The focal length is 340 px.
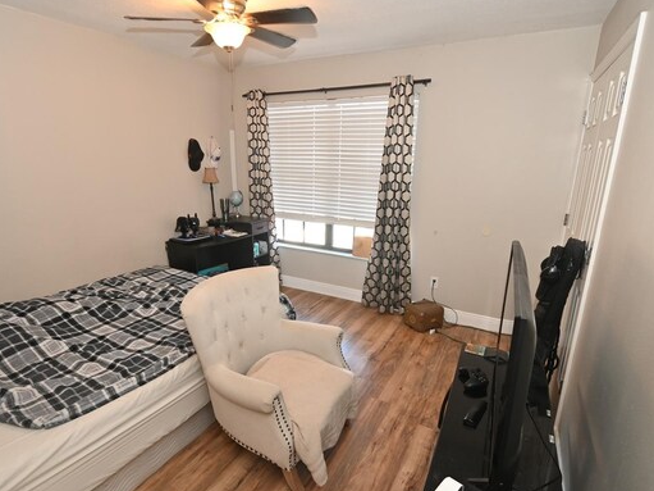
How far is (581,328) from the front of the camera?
1.82 meters

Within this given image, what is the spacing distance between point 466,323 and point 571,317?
49.6 inches

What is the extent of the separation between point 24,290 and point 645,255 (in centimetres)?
361

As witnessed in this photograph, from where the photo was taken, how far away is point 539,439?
4.77ft

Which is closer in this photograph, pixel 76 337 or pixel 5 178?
pixel 76 337

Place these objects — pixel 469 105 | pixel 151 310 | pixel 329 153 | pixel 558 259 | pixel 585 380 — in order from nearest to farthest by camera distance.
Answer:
pixel 585 380 < pixel 558 259 < pixel 151 310 < pixel 469 105 < pixel 329 153

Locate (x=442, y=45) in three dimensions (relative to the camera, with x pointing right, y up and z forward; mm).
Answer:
(982, 1708, 2960)

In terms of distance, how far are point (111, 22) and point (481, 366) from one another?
3.45 metres

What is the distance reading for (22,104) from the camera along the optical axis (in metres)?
2.41

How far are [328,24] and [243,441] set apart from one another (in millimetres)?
2757

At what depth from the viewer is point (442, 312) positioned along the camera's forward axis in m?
3.21

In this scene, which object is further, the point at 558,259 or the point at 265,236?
the point at 265,236

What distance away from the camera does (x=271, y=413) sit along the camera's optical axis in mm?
1507

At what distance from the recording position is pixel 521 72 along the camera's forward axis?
9.02 feet

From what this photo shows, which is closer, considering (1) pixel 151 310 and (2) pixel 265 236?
(1) pixel 151 310

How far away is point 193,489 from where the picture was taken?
1649mm

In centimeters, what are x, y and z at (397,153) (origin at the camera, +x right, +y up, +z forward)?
(65, 85, 319)

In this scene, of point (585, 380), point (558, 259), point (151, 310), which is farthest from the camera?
point (151, 310)

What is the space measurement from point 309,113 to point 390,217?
56.6 inches

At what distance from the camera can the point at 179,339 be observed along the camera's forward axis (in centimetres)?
201

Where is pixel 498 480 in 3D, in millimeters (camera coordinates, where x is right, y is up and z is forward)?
(499, -684, 1016)

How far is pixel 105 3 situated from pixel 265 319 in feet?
7.52

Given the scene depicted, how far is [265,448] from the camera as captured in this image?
1.59 metres
